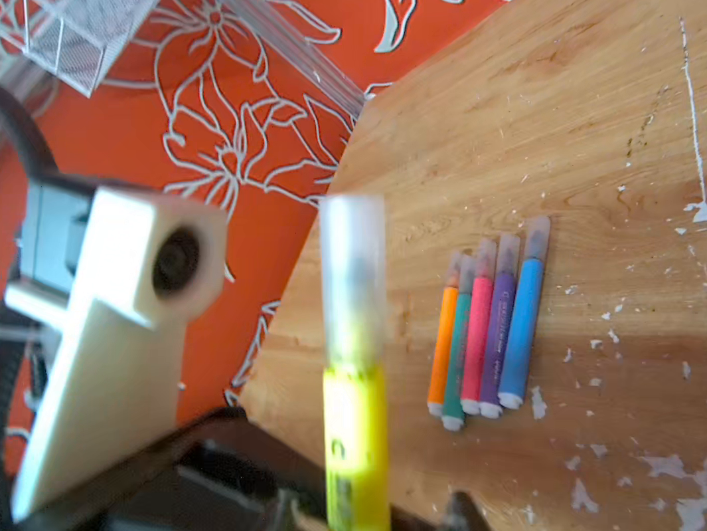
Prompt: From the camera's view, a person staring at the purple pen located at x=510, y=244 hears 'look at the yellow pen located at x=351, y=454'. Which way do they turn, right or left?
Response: left

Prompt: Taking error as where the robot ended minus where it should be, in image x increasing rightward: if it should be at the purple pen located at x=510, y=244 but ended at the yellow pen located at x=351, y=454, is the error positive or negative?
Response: negative

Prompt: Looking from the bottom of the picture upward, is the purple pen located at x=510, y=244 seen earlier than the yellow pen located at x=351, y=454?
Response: no

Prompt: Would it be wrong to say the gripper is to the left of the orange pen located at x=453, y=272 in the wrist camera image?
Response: no

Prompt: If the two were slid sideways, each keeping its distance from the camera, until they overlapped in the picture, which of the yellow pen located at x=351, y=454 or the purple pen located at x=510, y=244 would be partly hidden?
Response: the purple pen

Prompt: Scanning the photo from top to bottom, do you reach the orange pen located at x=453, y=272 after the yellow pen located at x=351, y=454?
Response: no

